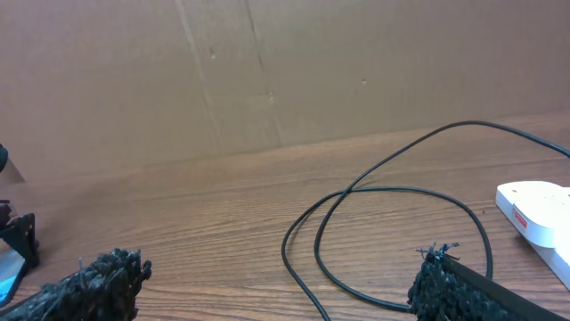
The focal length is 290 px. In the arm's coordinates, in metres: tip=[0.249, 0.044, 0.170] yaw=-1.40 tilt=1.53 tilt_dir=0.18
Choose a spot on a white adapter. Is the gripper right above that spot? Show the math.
White adapter: at (533, 201)
Going straight down, the gripper lands: below the image
Gap right in the image ≈ 0.225 m
Gap up in the image ≈ 0.171 m
Image right, in the arm's axes = (cos(yaw), sin(yaw)) = (cos(-1.40), sin(-1.40)) = (0.170, -0.985)
Image up, in the arm's axes = (-sin(yaw), cos(yaw)) = (0.985, 0.170)
Move = gap right · image right + gap up · image up = 0.225 · (0.170, -0.985) + 0.171 · (0.985, 0.170) = (0.207, -0.193) m
Goal = tip + move = (0.249, 0.044) + (0.207, -0.193) = (0.456, -0.149) m
Length of the move = √(0.207² + (-0.193)²) = 0.283 m
Lined up (within 0.02 m)? 0.283 ≥ 0.02, so no
